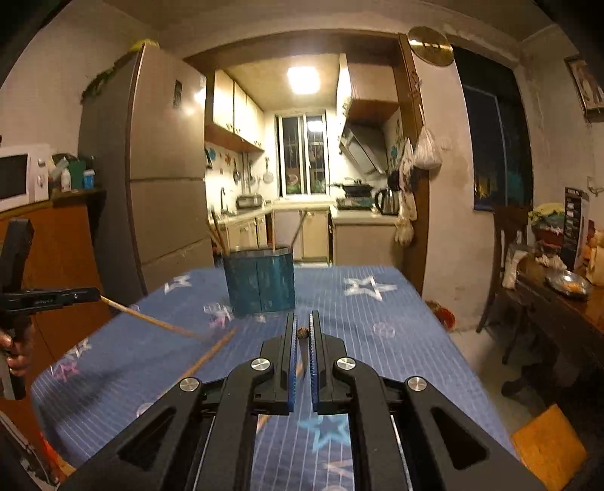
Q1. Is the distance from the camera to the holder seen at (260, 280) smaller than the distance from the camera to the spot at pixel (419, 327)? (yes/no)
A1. no

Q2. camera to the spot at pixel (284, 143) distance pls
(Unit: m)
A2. 3.33 metres

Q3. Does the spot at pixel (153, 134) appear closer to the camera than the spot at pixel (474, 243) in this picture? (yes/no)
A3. yes

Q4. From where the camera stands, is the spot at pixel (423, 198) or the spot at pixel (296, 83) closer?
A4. the spot at pixel (423, 198)

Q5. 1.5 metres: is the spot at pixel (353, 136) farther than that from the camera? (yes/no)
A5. yes

